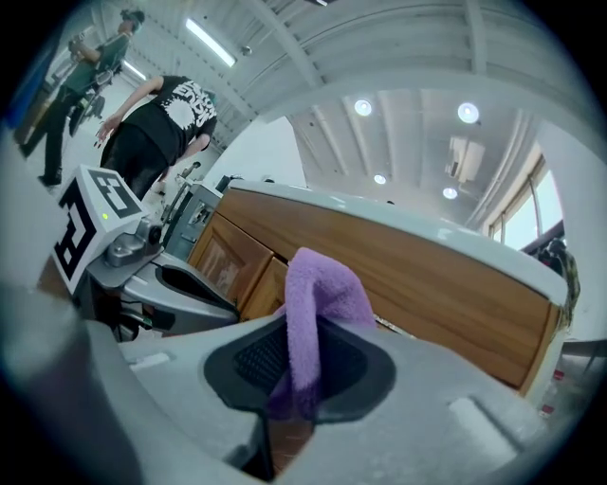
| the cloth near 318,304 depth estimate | 0.088 meters |
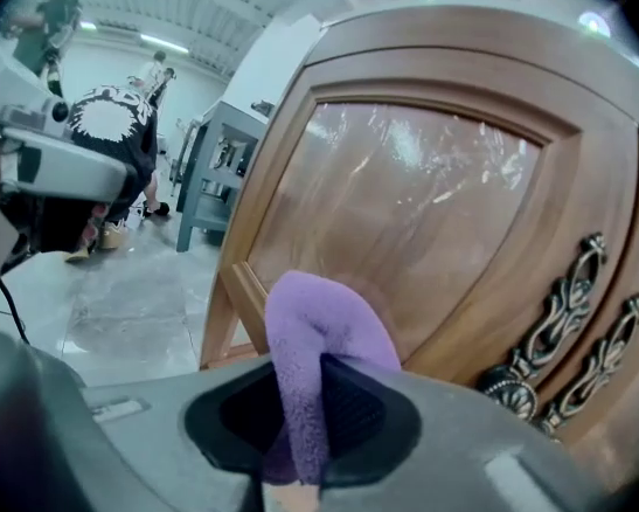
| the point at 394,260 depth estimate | 0.092 meters |
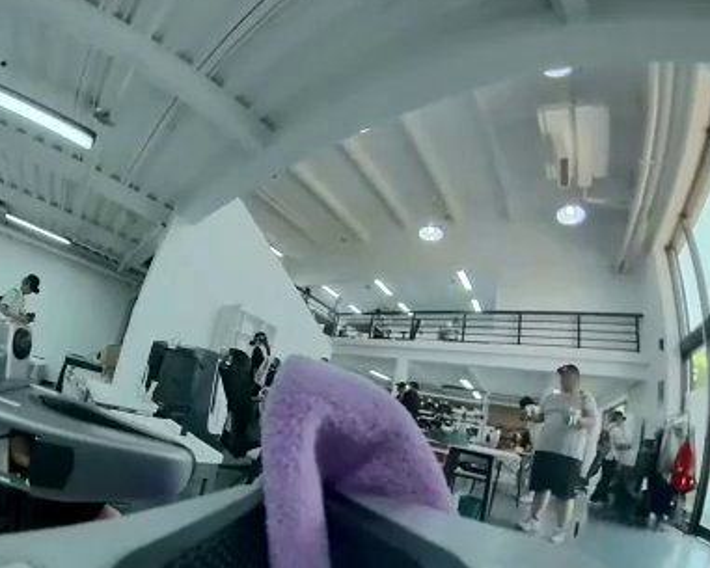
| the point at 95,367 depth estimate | 2.413 meters |
